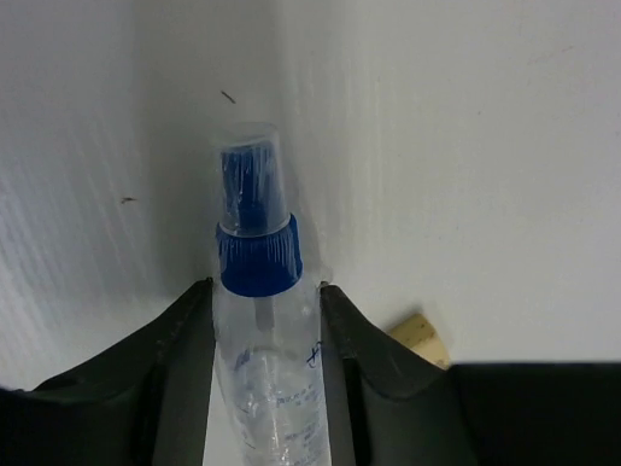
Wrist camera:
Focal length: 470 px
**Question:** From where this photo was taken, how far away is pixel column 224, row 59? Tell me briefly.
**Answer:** Pixel column 224, row 59 appears at a camera distance of 119 millimetres.

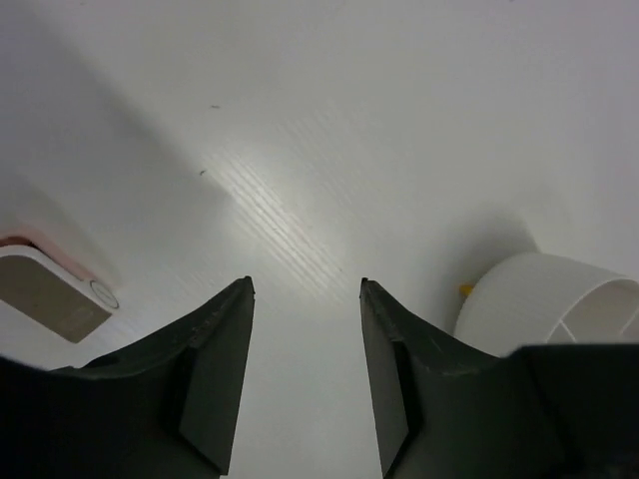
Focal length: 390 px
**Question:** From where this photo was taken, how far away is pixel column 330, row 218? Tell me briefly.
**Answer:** Pixel column 330, row 218 appears at a camera distance of 277 millimetres.

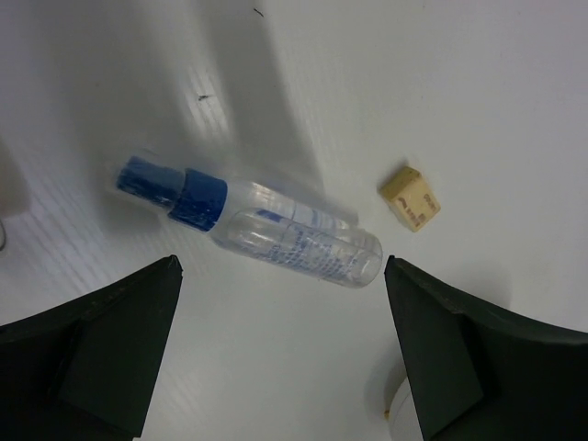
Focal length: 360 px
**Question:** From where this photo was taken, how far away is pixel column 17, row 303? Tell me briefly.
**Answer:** Pixel column 17, row 303 appears at a camera distance of 151 millimetres.

